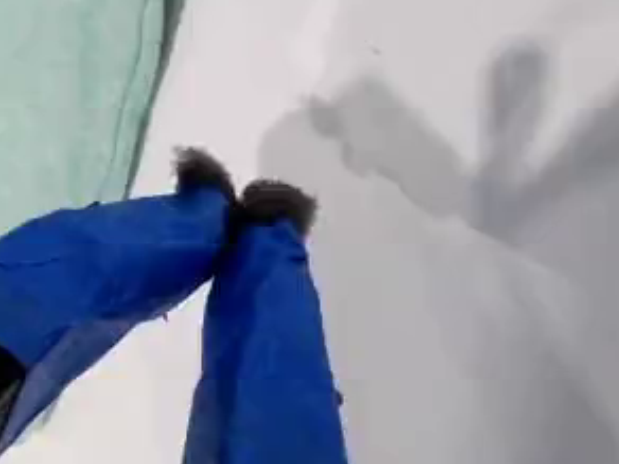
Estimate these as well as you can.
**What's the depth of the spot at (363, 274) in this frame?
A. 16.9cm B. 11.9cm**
A

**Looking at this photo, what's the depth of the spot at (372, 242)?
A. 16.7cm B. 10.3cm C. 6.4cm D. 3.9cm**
A

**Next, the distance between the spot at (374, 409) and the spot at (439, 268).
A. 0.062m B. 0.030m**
B

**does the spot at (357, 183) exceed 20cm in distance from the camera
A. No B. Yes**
A

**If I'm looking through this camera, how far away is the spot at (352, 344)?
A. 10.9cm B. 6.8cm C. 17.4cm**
C

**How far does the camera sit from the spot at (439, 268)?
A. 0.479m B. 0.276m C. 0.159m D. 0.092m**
C

